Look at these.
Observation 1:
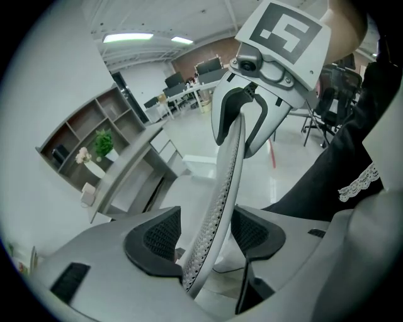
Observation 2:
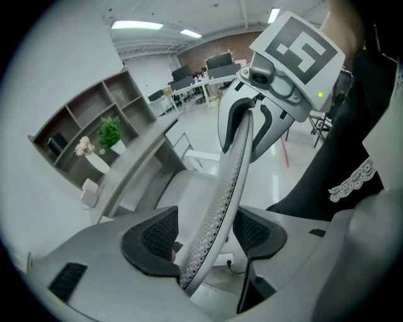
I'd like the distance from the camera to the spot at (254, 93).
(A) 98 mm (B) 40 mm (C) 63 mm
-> A
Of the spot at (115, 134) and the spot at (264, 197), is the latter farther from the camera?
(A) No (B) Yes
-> B
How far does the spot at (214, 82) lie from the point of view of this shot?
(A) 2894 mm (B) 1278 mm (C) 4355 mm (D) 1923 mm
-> D
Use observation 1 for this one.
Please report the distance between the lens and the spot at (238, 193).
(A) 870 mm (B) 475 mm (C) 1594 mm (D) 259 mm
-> A
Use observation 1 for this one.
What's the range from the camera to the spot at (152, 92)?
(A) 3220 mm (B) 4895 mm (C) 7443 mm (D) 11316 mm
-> A
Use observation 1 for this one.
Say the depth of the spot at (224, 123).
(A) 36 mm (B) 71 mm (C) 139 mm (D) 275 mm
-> C
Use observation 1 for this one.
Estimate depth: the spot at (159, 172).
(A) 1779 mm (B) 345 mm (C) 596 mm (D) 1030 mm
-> D
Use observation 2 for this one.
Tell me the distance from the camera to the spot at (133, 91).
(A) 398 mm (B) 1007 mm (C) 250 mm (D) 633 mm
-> D
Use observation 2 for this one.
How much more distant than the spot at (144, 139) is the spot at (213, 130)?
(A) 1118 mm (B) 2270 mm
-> A
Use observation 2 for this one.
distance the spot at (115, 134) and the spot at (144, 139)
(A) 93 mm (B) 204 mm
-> B
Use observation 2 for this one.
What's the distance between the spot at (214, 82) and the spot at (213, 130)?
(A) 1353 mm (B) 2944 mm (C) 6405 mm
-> A
